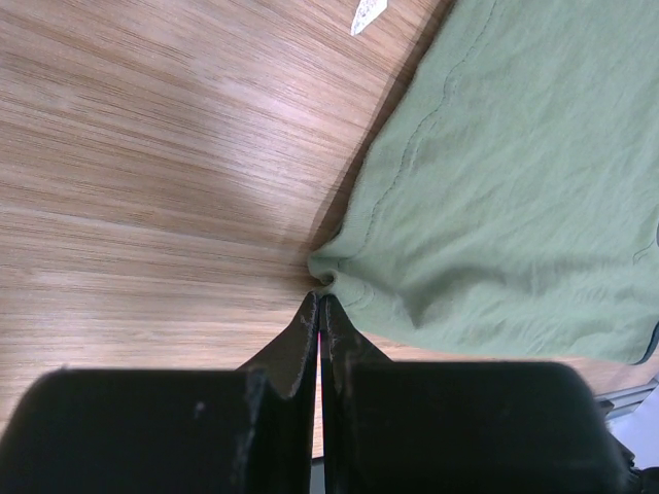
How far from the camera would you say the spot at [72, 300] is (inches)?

Its depth is about 4.8 in.

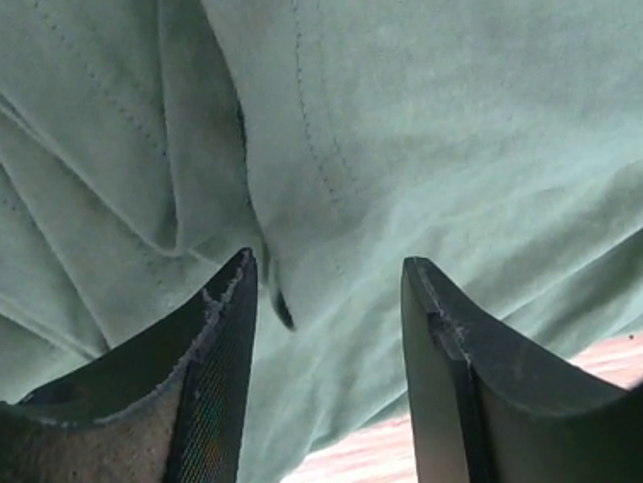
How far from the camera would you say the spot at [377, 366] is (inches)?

Its depth is about 8.8 in.

